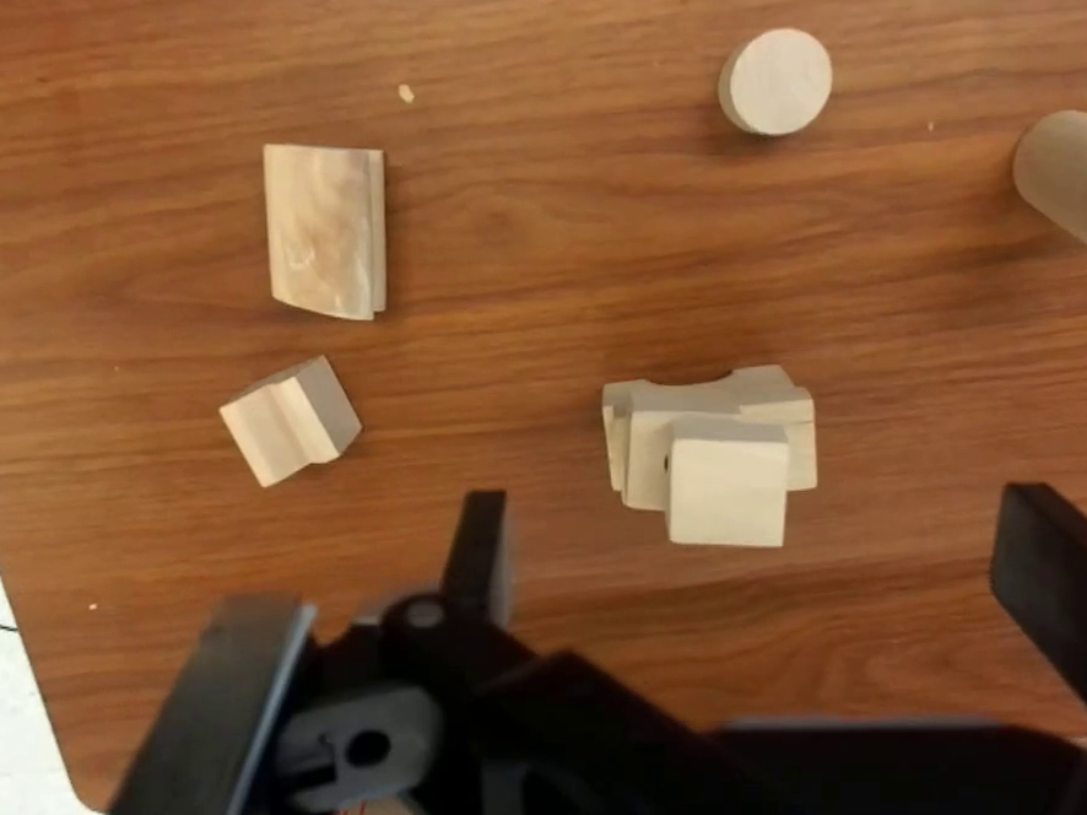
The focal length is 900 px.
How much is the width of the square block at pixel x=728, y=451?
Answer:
Looks like 3.0cm.
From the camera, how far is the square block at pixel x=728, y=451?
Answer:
Close to 23.1cm.
